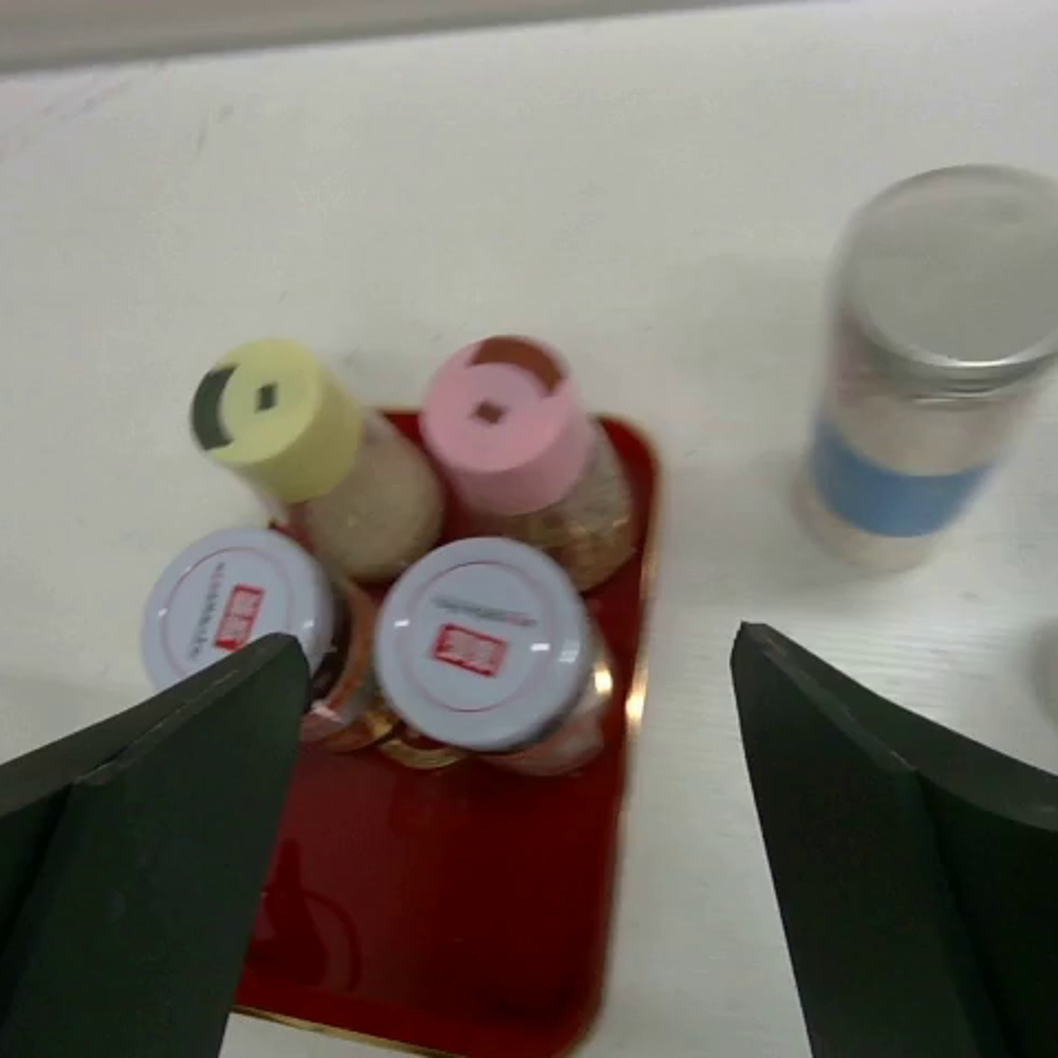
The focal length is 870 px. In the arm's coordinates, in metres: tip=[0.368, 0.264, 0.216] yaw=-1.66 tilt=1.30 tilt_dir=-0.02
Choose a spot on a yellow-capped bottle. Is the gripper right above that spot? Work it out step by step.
Yellow-capped bottle: at (274, 417)
Going straight down, the gripper lands at: (651, 793)
Gap right in the image ~ -0.101 m
Gap up in the image ~ 0.105 m
Image right, in the arm's axes = (cos(yaw), sin(yaw)) = (cos(-1.66), sin(-1.66)) = (-0.089, -0.996)
Image up, in the arm's axes = (-sin(yaw), cos(yaw)) = (0.996, -0.089)
Move = gap right * image right + gap up * image up = -0.101 * (-0.089, -0.996) + 0.105 * (0.996, -0.089) = (0.114, 0.091) m
Target = tip + move = (0.368, 0.264) + (0.114, 0.091) = (0.482, 0.355) m
Length of the move = sqrt(0.114**2 + 0.091**2) = 0.146 m
Lined up (within 0.02 m)? 0.146 >= 0.02, so no
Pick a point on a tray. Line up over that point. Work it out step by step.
Tray: at (437, 904)
Going straight down, the gripper lands at: (651, 793)
Gap right in the image ~ -0.081 m
Gap up in the image ~ -0.037 m
Image right, in the arm's axes = (cos(yaw), sin(yaw)) = (cos(-1.66), sin(-1.66)) = (-0.089, -0.996)
Image up, in the arm's axes = (-sin(yaw), cos(yaw)) = (0.996, -0.089)
Move = gap right * image right + gap up * image up = -0.081 * (-0.089, -0.996) + (-0.037) * (0.996, -0.089) = (-0.030, 0.084) m
Target = tip + move = (0.368, 0.264) + (-0.030, 0.084) = (0.338, 0.348) m
Length of the move = sqrt((-0.030)**2 + 0.084**2) = 0.089 m
Already lined up (within 0.02 m)? 0.089 >= 0.02, so no
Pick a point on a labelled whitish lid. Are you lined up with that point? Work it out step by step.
Labelled whitish lid: at (486, 649)
Going straight down, the gripper lands at: (651, 793)
Gap right in the image ~ -0.034 m
Gap up in the image ~ 0.029 m
Image right, in the arm's axes = (cos(yaw), sin(yaw)) = (cos(-1.66), sin(-1.66)) = (-0.089, -0.996)
Image up, in the arm's axes = (-sin(yaw), cos(yaw)) = (0.996, -0.089)
Move = gap right * image right + gap up * image up = -0.034 * (-0.089, -0.996) + 0.029 * (0.996, -0.089) = (0.032, 0.031) m
Target = tip + move = (0.368, 0.264) + (0.032, 0.031) = (0.400, 0.295) m
Length of the move = sqrt(0.032**2 + 0.031**2) = 0.045 m
Lined up (within 0.02 m)? 0.045 >= 0.02, so no
